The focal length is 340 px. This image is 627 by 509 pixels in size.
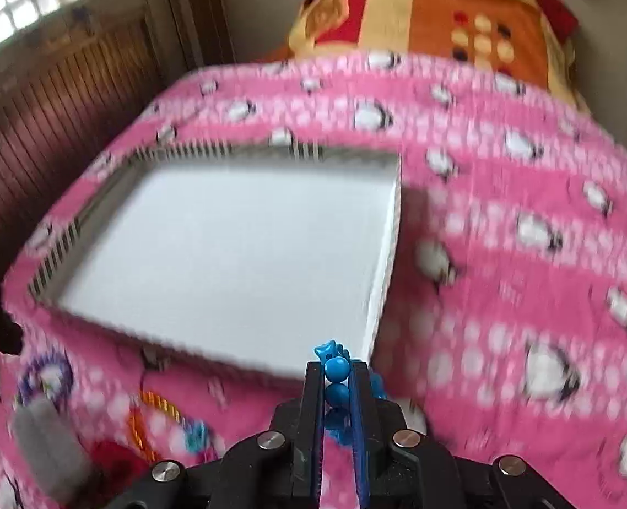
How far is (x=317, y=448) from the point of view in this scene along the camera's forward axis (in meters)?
0.068

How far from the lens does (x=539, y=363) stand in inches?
7.85

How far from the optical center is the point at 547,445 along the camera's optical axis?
0.522 ft

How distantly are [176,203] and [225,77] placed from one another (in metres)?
0.337

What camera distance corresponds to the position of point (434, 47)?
18.17 inches

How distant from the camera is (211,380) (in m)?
0.220

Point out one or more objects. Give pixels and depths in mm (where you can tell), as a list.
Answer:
- blue bead bracelet (336,382)
- red scrunchie (117,457): 168 mm
- pink penguin blanket (518,280): 246 mm
- purple bead bracelet (47,382)
- orange bead bracelet (150,409)

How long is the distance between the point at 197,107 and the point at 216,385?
44.6 centimetres

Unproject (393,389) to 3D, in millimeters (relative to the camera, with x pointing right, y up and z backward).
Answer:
(52, -87, -204)

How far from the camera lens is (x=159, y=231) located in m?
0.325

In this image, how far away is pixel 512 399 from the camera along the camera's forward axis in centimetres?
18.7

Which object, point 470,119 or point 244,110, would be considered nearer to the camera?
point 470,119

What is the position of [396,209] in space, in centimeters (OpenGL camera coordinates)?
(6.7, 3.7, -26.8)

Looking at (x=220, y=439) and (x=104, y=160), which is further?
(x=104, y=160)

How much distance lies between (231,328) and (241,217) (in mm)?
118

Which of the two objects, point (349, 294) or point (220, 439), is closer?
point (220, 439)

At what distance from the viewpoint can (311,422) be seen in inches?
2.99

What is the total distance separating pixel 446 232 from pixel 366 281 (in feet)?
0.301
